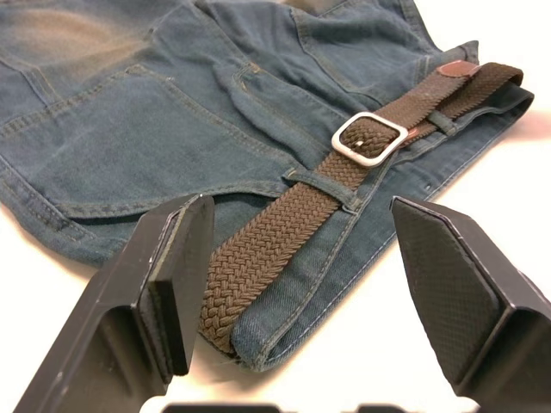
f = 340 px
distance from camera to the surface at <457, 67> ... 12in.
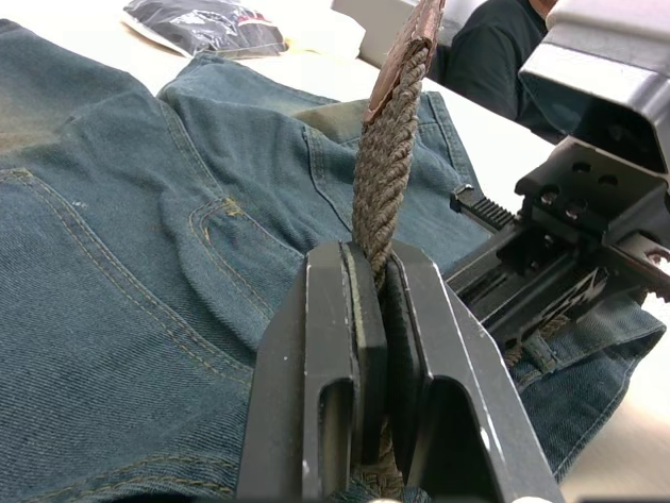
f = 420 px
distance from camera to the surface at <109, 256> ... 8in.
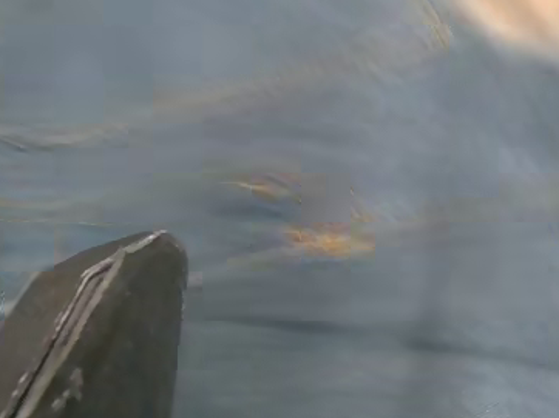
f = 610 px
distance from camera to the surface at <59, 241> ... 9in.
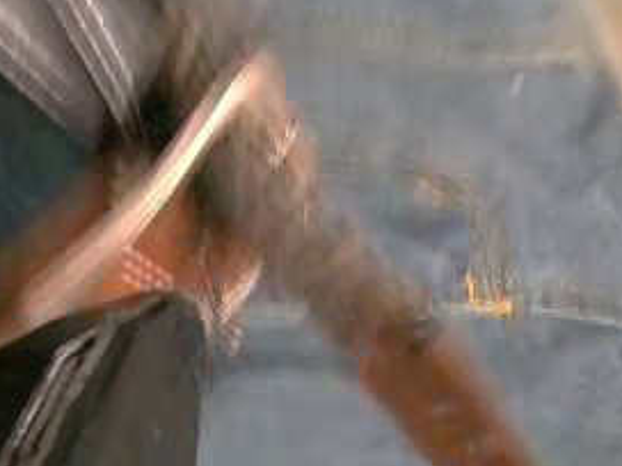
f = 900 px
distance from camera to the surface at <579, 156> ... 11in.
